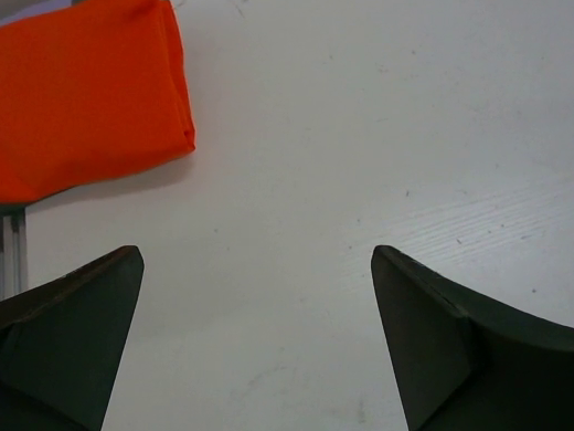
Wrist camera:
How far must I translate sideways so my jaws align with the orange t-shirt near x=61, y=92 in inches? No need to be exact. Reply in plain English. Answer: I'd say 8 inches left.
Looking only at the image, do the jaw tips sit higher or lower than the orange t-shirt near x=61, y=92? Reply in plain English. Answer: In the image, the jaw tips appear lower than the orange t-shirt near x=61, y=92.
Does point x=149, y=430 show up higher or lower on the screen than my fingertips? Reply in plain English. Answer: Point x=149, y=430 is lower in the photo.
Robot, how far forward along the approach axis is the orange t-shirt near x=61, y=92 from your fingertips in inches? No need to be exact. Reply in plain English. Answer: Estimated 11 inches.
